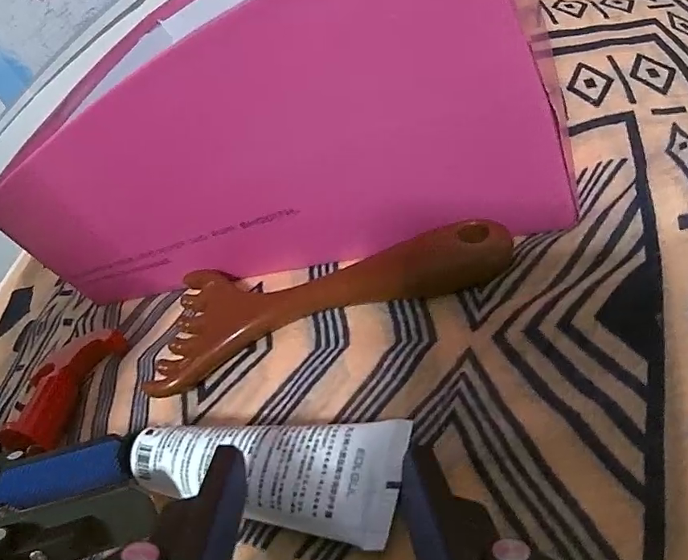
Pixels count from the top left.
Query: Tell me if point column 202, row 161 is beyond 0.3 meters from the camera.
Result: no
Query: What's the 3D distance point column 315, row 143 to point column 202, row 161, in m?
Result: about 0.043 meters
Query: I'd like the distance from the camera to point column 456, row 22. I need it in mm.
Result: about 107 millimeters
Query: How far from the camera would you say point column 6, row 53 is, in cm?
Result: about 47.5 centimeters
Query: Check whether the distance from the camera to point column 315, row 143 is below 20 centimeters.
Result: yes
